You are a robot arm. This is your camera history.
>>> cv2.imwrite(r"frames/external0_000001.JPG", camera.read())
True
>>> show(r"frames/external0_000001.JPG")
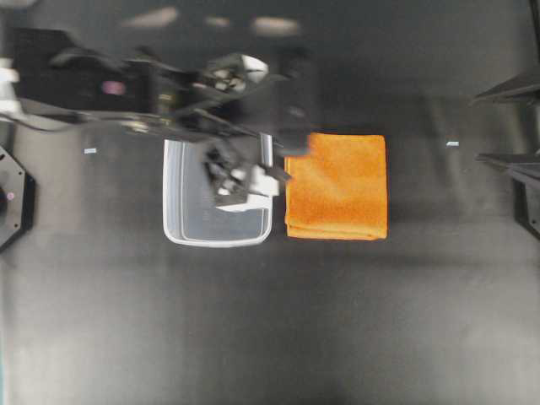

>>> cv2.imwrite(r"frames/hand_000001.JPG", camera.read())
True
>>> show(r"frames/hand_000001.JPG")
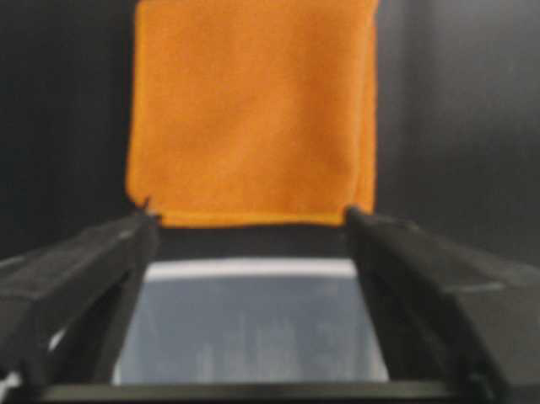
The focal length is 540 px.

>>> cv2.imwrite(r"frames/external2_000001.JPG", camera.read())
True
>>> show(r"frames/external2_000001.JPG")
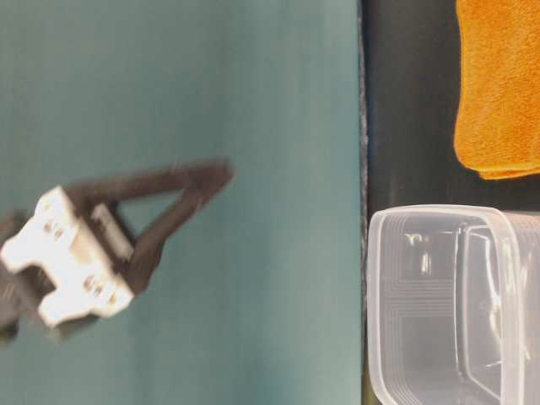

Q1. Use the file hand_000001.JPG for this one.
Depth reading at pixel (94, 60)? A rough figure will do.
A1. 15 inches

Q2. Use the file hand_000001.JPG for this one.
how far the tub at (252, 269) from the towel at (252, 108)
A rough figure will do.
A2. 4 inches

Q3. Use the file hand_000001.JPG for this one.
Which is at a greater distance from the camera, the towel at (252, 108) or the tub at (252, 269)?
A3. the towel

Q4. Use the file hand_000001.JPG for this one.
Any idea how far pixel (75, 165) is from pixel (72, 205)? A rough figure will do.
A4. 1 inch

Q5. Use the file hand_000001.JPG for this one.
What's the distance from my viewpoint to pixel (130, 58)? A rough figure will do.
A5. 14 inches

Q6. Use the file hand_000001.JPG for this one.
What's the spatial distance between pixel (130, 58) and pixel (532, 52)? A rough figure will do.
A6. 11 inches

